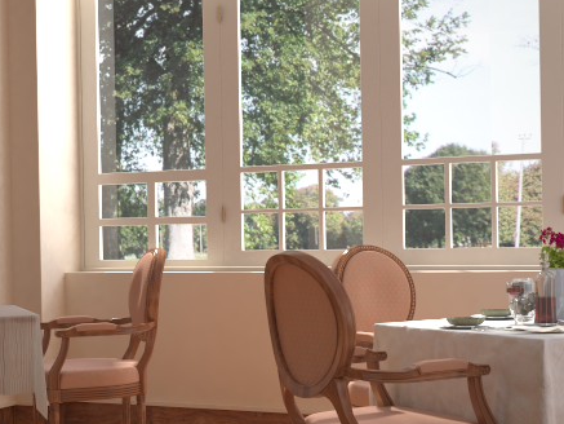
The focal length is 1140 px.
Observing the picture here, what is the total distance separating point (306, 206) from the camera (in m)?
5.52

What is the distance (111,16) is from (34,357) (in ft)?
7.24

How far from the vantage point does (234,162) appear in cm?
567

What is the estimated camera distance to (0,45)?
577cm

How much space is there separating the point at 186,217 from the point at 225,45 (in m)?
0.88

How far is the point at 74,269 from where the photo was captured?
19.6 ft

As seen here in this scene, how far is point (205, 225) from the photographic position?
226 inches

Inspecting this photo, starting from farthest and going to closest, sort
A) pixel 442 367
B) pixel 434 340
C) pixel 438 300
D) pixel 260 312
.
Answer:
pixel 260 312, pixel 438 300, pixel 434 340, pixel 442 367

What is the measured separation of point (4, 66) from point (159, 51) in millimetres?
787

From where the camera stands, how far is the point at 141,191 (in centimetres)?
590

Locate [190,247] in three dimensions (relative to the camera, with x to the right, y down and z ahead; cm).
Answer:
(-46, 18, 578)

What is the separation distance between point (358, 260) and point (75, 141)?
7.30ft

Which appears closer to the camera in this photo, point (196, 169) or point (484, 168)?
point (484, 168)

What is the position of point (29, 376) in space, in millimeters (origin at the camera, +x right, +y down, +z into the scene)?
(-992, 646, 4450)

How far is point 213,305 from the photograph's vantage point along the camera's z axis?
554 cm

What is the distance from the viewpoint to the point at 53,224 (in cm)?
583

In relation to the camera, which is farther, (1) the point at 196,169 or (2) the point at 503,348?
(1) the point at 196,169

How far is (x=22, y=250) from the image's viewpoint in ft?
18.9

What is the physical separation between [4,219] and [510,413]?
3.31 meters

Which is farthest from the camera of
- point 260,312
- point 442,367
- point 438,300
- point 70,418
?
point 70,418

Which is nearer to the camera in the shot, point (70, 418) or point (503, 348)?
point (503, 348)

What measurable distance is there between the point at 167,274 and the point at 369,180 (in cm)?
112

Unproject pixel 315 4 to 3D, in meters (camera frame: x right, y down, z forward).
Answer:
(0.16, -0.99, 5.51)
